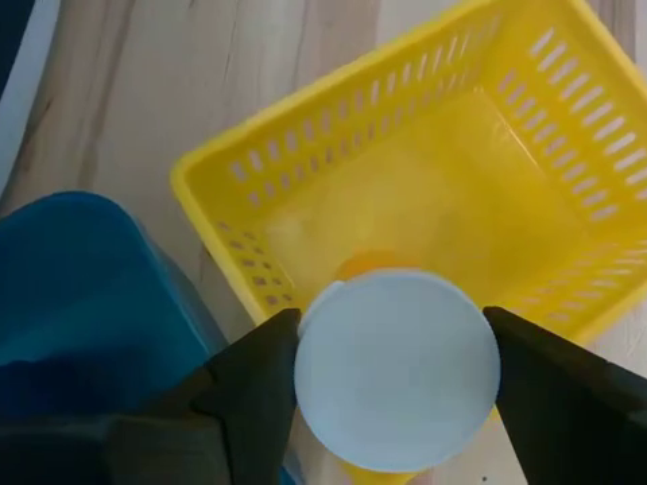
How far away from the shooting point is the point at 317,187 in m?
0.190

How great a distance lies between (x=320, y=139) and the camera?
164 millimetres

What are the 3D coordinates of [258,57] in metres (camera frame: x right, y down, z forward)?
(-0.030, -0.085, 0.204)

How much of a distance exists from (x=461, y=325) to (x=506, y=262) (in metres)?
0.110

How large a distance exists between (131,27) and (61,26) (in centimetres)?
3.0

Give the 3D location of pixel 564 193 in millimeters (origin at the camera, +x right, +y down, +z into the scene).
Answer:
(108, -22, 188)

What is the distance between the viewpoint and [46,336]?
173mm

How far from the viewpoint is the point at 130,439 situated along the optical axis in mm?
39

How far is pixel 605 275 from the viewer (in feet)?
0.492

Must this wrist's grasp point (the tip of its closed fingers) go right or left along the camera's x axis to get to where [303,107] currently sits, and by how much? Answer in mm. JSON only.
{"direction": "left", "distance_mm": 25}

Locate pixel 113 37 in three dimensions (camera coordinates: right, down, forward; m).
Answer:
(-0.094, -0.093, 0.204)

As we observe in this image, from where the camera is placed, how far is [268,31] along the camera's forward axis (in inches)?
8.14

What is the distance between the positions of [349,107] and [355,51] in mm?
64

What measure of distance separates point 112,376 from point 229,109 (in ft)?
0.393

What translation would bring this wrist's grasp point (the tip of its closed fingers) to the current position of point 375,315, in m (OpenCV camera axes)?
(-0.008, -0.005, -0.018)

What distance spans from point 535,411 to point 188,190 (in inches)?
4.15

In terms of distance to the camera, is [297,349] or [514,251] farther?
[514,251]

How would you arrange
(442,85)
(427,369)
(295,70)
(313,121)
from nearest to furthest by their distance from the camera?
(427,369), (313,121), (442,85), (295,70)

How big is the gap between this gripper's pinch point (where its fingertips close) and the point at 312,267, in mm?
80

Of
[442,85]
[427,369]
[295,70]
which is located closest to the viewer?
[427,369]

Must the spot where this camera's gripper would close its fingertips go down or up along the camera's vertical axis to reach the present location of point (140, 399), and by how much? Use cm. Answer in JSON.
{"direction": "down", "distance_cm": 4.0}

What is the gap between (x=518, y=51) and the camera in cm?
17.3

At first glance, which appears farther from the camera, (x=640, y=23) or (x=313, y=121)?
(x=640, y=23)

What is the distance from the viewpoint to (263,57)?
20.4 cm

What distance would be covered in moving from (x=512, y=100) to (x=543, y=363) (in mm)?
148

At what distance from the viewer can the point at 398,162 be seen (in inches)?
7.62
